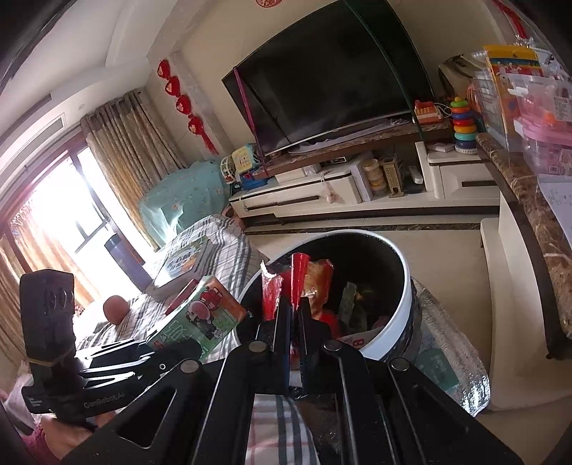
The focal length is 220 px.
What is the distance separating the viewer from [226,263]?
0.434m

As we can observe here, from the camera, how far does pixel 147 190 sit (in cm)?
212.8

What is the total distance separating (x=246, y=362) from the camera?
0.230ft

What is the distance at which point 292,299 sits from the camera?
0.413 ft

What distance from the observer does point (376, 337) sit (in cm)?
14.7

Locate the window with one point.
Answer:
[54, 214]

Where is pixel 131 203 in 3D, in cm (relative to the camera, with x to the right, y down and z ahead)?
(-179.5, -46.3, 197.3)

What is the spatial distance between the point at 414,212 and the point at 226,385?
116.4 centimetres

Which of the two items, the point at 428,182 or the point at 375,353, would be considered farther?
the point at 428,182

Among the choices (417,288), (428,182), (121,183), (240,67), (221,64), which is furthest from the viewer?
(121,183)

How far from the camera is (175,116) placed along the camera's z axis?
1985 mm

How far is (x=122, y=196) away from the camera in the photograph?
1.876 metres

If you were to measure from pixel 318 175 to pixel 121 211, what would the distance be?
7.162ft

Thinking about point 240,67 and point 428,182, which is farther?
point 240,67

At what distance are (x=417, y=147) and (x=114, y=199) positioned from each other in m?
2.759

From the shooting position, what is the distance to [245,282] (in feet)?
1.126

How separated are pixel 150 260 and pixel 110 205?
75.65 inches

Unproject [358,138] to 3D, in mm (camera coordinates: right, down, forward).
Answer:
(346, -541, 996)
